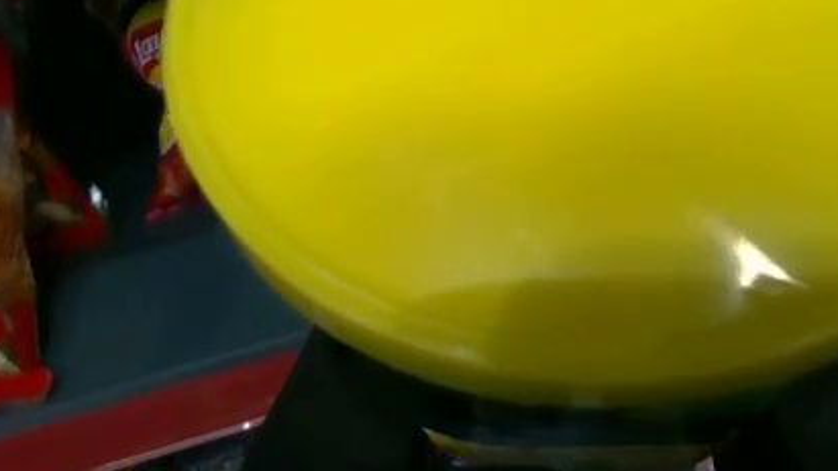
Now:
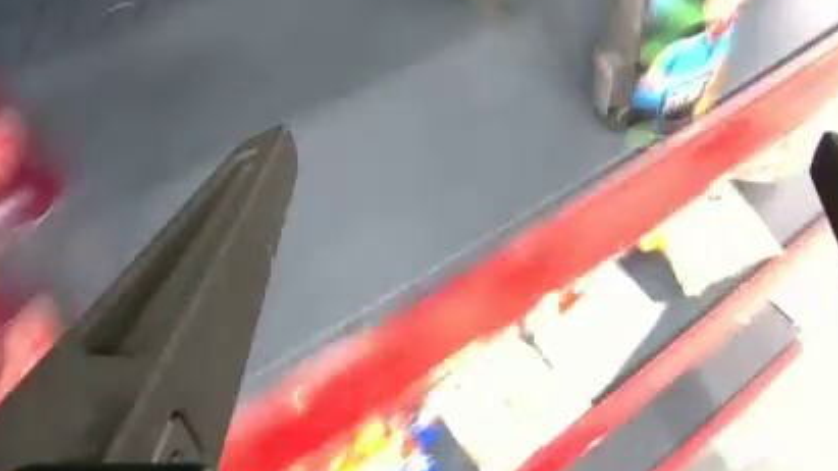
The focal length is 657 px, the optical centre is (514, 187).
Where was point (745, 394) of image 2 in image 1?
out of view
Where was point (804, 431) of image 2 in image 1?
out of view
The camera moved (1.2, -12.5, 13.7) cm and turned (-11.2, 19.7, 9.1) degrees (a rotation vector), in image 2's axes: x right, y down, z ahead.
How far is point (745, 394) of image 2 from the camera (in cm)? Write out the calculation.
Match in image 1: out of view, so can't triangulate
Depth by eye ≈ 110.4 cm
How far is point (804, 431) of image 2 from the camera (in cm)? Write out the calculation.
Match in image 1: out of view, so can't triangulate
Depth by eye ≈ 119.7 cm
